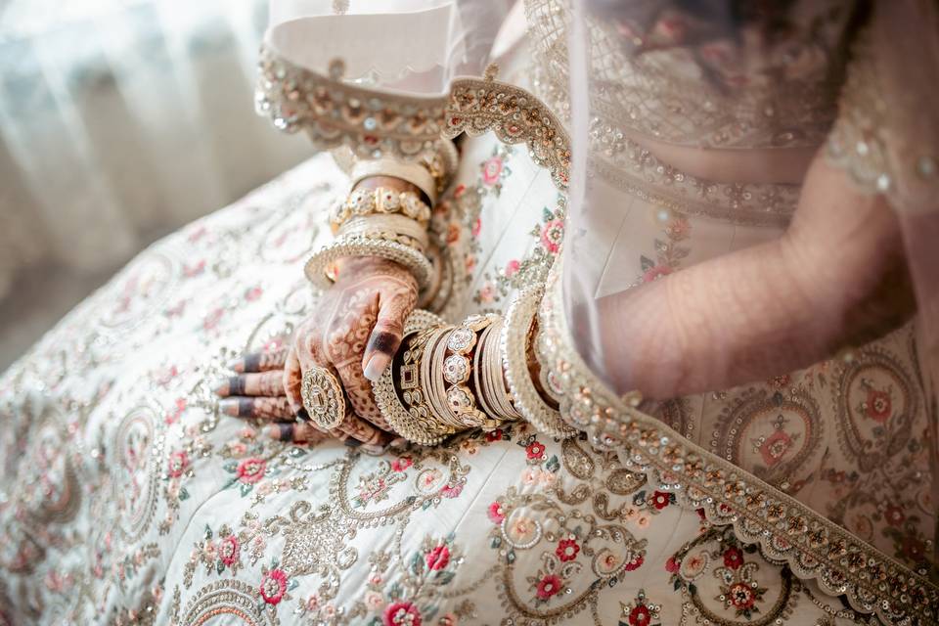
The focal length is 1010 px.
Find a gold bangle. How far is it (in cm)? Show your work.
Pixel: (519, 367)
Edges: (514, 302), (543, 431)
Size in pixels = sqrt((543 - 514)^2 + (431 - 302)^2) = 132 px
Actual size ≈ 6.3 cm
Depth = focal length * actual size / size in pixels = 1010 * 6.3 / 132 = 48.2 cm
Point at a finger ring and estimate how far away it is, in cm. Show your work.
Pixel: (323, 398)
Edges: (313, 367), (333, 427)
Size in pixels = sqrt((333 - 313)^2 + (427 - 367)^2) = 63 px
Actual size ≈ 3.5 cm
Depth = focal length * actual size / size in pixels = 1010 * 3.5 / 63 = 56.1 cm
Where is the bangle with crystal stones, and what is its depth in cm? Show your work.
Pixel: (389, 394)
Edges: (409, 440), (413, 311)
Size in pixels = sqrt((413 - 409)^2 + (440 - 311)^2) = 129 px
Actual size ≈ 6.9 cm
Depth = focal length * actual size / size in pixels = 1010 * 6.9 / 129 = 54.0 cm
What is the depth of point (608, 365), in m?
0.444
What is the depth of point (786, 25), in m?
0.373
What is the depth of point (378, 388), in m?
0.534
